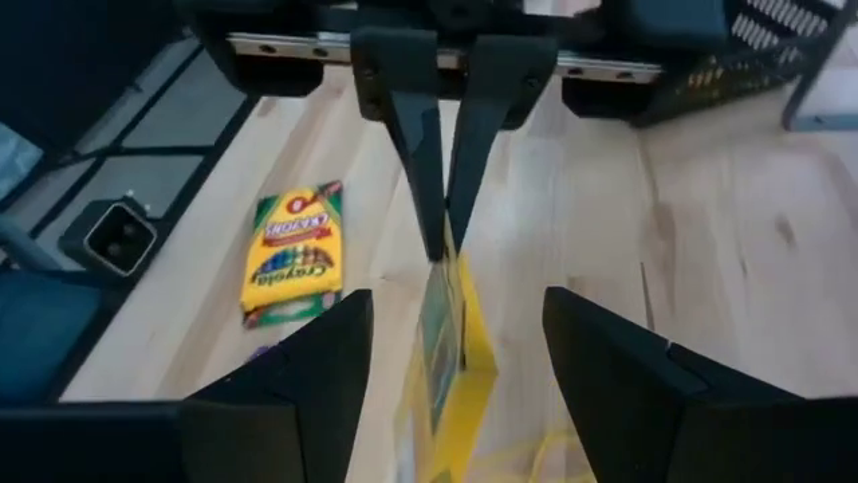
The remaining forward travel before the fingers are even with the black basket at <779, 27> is 11 inches.
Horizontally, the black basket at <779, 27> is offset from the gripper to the right.
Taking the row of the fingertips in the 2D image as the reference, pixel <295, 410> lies below it.
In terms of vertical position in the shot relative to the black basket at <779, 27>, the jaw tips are further down.
